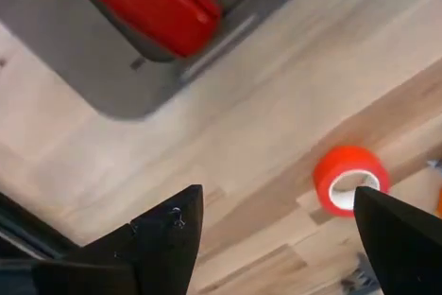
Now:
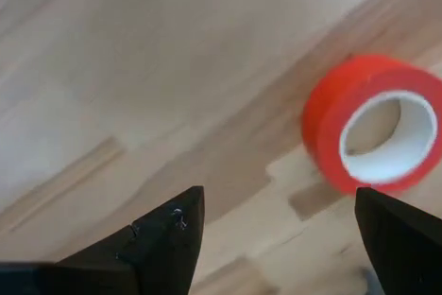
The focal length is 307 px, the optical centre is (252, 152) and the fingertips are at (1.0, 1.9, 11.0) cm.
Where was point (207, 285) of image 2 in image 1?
[266, 259]
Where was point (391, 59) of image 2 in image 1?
[356, 150]
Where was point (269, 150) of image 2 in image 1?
[297, 191]
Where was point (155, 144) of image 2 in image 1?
[239, 189]
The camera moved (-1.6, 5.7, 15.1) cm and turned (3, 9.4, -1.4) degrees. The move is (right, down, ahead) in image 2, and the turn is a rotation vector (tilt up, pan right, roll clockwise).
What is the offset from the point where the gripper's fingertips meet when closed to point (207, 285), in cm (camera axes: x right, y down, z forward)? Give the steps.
In image 1: (266, 259)
Lens distortion: small
With the camera's turn undone = (266, 259) rotated by (-3, -9.4, 1.4) degrees = (212, 278)
Shift in y = 278 - 285 = -7 px, too small to triangulate
Depth by eye ≈ 20.2 cm
Right of the camera = (x - centre x) × depth / focal length = (207 - 252) × 20.2 / 307 = -3.0 cm
Down from the camera = (y - centre y) × depth / focal length = (285 - 152) × 20.2 / 307 = 8.8 cm
From the fingertips = (right, down, depth) - fingertips = (-3.0, 8.8, 20.2) - (1.0, 1.9, 11.0) = (-4.0, 6.9, 9.2) cm
If I closed now, would that point be between the fingertips? no
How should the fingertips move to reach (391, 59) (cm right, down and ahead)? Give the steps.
In image 1: (356, 150)
Lens distortion: small
With the camera's turn undone = (356, 150) rotated by (-3, -9.4, 1.4) degrees = (302, 168)
Shift in y = 168 - 59 = 109 px
Pixels from centre = 168 - 152 = 16 px
Depth = (focal length × move down - pixels from centre × move ahead) / shift = (307 × 5.7 - 16 × 15.1) / 109 = (1749.9 - 241.6) / 109 = 1508.3 / 109 = 13.8 cm
Right of the camera = (x - centre x) × depth / focal length = (391 - 252) × 13.8 / 307 = 6.2 cm
Down from the camera = (y - centre y) × depth / focal length = (59 - 152) × 13.8 / 307 = -4.2 cm
From the fingertips = (right, down, depth) - fingertips = (6.2, -4.2, 13.8) - (1.0, 1.9, 11.0) = (5.2, -6.1, 2.8) cm
If I closed now, would that point be between the fingertips? no
